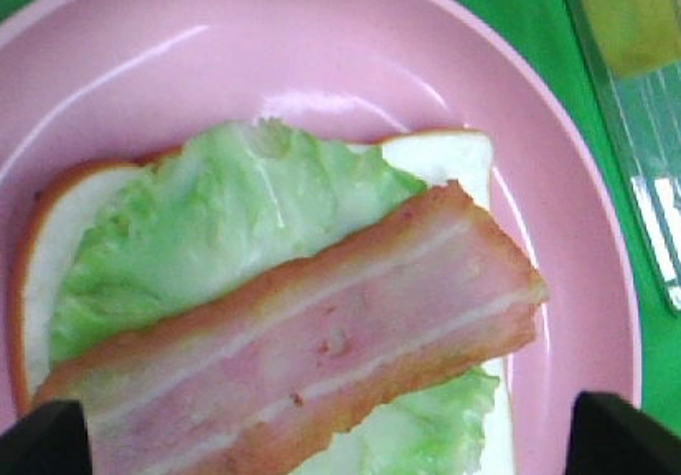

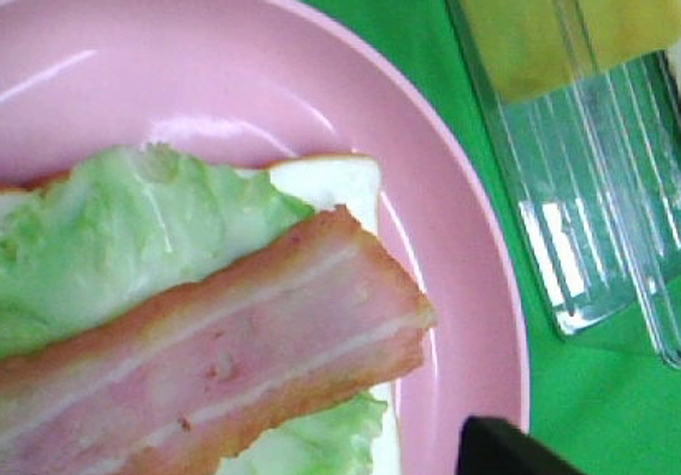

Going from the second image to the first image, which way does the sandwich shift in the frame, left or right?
Right.
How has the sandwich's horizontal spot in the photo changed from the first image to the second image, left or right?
Left.
